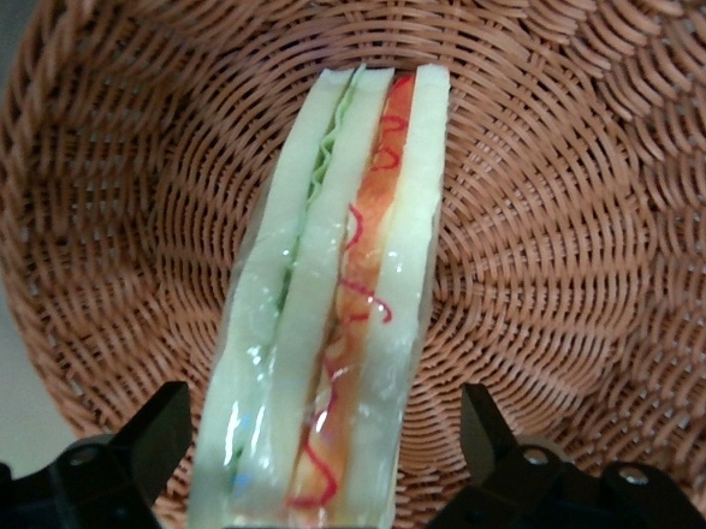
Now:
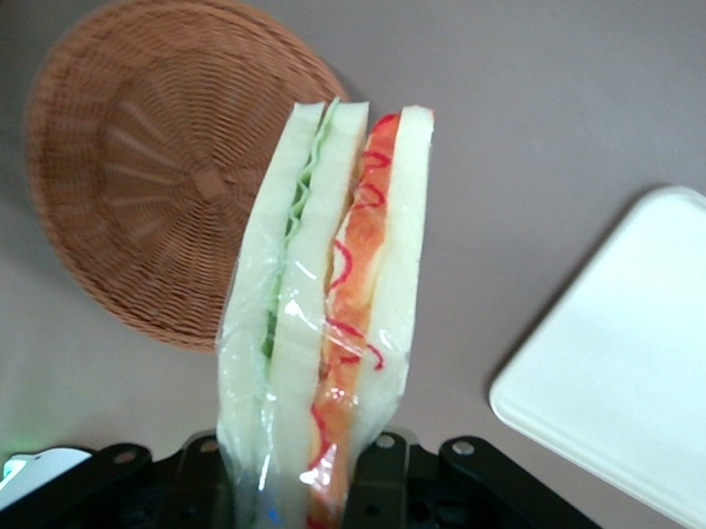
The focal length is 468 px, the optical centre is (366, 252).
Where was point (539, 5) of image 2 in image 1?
out of view
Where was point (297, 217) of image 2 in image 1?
moved
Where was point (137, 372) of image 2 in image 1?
hidden
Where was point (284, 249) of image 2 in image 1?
moved
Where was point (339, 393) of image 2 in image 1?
moved
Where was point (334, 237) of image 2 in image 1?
moved
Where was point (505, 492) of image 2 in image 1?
on the gripper
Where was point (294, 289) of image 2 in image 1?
moved
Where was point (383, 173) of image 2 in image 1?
moved
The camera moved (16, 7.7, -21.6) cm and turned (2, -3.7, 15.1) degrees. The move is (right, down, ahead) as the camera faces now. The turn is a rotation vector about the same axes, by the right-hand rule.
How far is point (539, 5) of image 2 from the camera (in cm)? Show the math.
Match in image 1: out of view, so can't triangulate
Depth ≈ 35.2 cm
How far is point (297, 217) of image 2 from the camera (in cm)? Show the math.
Match in image 1: it moved, so can't triangulate
Depth ≈ 13.8 cm
